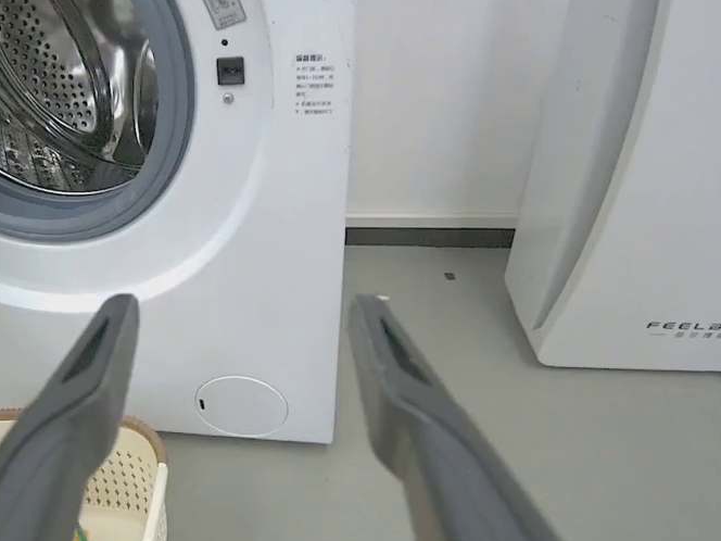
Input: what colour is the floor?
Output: the floor is grey.
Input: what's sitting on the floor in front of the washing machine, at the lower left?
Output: a plastic basket with small holes is in front of the washing machine.
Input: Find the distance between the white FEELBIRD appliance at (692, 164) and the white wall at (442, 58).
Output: Somewhere around 16.7 in.
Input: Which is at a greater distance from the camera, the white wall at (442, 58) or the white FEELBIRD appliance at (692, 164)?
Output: Probably the white wall.
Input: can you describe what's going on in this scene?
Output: there's a front-loading washing machine on the left with its drum showing, and another white appliance on the right. a cream basket with a brown rim sits at the bottom left on a grey floor. two grey gripper fingers reach in from the bottom of the view.
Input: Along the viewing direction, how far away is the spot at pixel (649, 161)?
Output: Its depth is about 25.5 in.
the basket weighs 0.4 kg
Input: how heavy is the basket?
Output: the basket weighs 0.4 kg.
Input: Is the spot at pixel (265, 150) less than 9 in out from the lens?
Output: no
